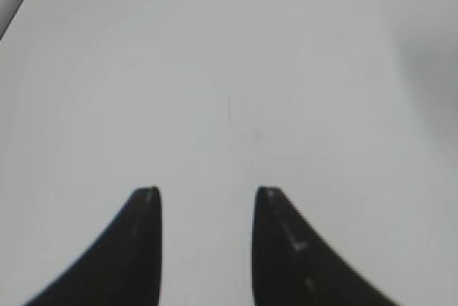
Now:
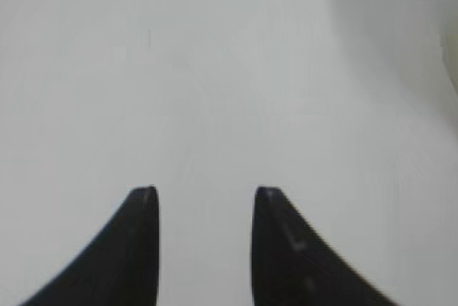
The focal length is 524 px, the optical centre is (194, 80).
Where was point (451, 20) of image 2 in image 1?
out of view
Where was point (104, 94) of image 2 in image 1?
[189, 156]
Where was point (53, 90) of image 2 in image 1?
[143, 153]
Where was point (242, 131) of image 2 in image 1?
[324, 190]
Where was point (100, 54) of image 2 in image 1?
[184, 119]
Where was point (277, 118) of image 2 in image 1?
[358, 177]
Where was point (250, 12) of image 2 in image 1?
[324, 78]
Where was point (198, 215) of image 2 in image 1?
hidden
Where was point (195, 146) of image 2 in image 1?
hidden
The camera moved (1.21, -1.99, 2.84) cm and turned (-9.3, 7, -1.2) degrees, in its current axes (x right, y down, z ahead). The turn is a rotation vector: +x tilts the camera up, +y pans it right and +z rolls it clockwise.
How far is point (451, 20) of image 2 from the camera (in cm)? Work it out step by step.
Match in image 1: out of view, so can't triangulate
Depth by eye ≈ 48.8 cm
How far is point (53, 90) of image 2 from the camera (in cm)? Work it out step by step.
Match in image 1: (143, 153)
Lens distortion: small
Without the rotation = (143, 153) rotated by (9.3, -7, 1.2) degrees = (77, 66)
Parallax in x = 77 - 53 = 24 px
Pixels from centre = 77 - 194 = -117 px
Depth = (focal length * move right - pixels from centre * move ahead) / parallax = (524 * 1.21 - (-117) * 2.84) / 24 = (634.04 - (-332.28)) / 24 = 966.32 / 24 = 40.3 cm
